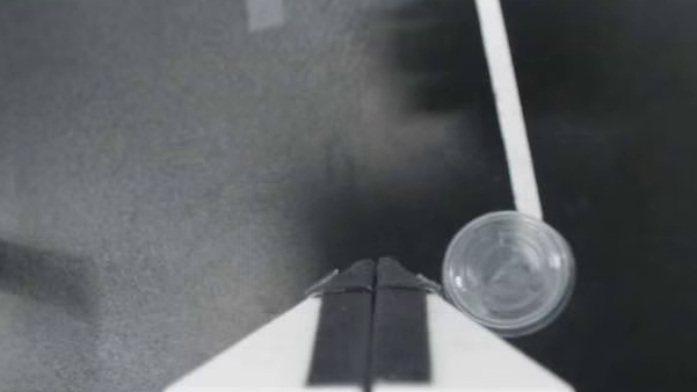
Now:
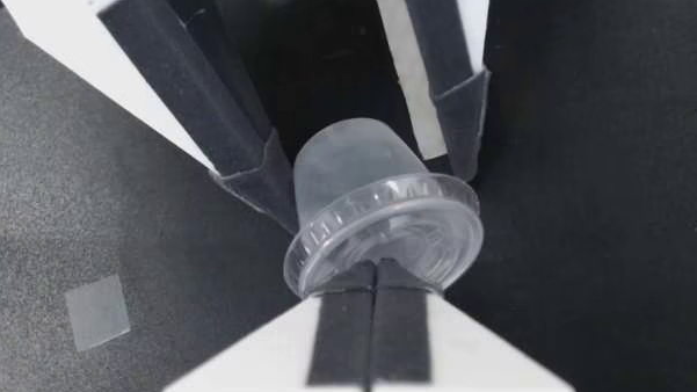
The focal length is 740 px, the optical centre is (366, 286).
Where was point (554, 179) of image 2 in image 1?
[612, 284]
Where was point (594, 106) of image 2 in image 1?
[641, 243]
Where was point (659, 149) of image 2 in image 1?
[680, 275]
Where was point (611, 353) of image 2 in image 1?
out of view
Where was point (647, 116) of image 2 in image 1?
[674, 254]
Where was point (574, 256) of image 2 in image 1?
[619, 334]
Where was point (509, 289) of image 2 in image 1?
[575, 349]
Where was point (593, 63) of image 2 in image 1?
[643, 217]
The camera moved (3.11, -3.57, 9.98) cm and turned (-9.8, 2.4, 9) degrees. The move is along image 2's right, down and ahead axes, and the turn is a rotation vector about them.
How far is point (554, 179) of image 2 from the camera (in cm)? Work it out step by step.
Match in image 1: (612, 284)
Lens distortion: small
Without the rotation = (612, 284) rotated by (9.8, -2.4, -9) degrees = (569, 121)
Parallax in y = 121 - 179 = -58 px
Pixels from centre = 121 - 286 = -165 px
Depth = (focal length × move down - pixels from centre × move ahead) / parallax = (740 × (-3.57) - (-165) × 9.98) / (-58) = (-2641.8 - (-1646.7)) / (-58) = -995.1 / (-58) = 17.2 cm
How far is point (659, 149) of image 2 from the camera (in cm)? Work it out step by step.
Match in image 1: (680, 275)
Lens distortion: small
Without the rotation = (680, 275) rotated by (9.8, -2.4, -9) degrees = (635, 101)
Parallax in y = 101 - 149 = -48 px
Pixels from centre = 101 - 286 = -185 px
Depth = (focal length × move down - pixels from centre × move ahead) / parallax = (740 × (-3.57) - (-185) × 9.98) / (-48) = (-2641.8 - (-1846.3)) / (-48) = -795.5 / (-48) = 16.6 cm
